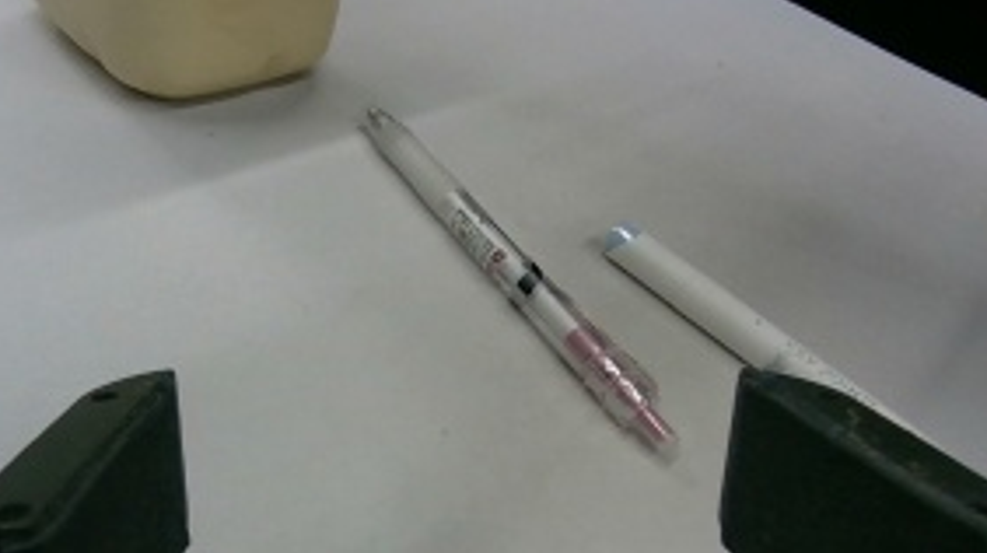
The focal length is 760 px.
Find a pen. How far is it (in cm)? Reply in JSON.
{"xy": [624, 390], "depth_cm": 19.2}
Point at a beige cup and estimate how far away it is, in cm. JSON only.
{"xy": [201, 15], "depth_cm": 21.6}
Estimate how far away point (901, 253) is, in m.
0.291
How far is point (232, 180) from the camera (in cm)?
22.4
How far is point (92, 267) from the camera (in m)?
0.187
